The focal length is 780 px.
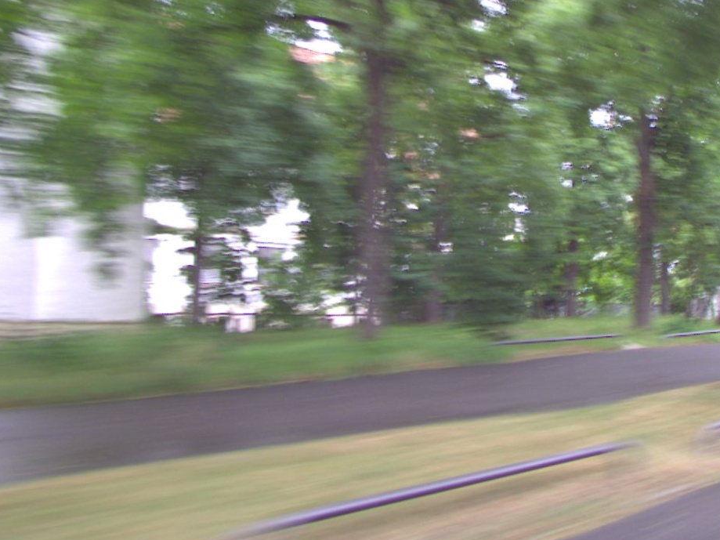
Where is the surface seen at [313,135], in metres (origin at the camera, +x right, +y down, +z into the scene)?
(-0.87, -2.56, 15.54)

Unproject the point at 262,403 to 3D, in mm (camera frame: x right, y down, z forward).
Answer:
(-953, 1277, 7821)

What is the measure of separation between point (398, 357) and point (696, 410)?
174 inches

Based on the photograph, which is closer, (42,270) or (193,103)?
(193,103)

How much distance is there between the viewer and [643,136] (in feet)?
58.3

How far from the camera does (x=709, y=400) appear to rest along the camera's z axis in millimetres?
7616

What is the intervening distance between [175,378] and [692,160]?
44.8 feet

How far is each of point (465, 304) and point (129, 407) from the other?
23.5ft

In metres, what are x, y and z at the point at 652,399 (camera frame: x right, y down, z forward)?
(3.01, 1.28, 7.77)

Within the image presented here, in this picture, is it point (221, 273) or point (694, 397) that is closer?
point (694, 397)

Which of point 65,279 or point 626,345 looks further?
point 65,279

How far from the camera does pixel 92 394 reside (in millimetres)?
8170

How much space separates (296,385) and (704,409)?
4.43m

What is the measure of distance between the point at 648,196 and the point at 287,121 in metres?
8.47

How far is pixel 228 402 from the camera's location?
25.8ft

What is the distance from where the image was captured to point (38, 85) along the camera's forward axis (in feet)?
30.7

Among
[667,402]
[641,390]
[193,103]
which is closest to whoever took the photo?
[667,402]

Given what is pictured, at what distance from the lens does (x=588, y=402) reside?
7.73 m

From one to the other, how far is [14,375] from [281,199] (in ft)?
24.7

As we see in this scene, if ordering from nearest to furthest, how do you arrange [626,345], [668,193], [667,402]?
[667,402]
[626,345]
[668,193]

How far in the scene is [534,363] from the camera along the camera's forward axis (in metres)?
11.1

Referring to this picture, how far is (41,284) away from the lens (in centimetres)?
2076

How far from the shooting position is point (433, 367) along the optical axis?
10.7 m
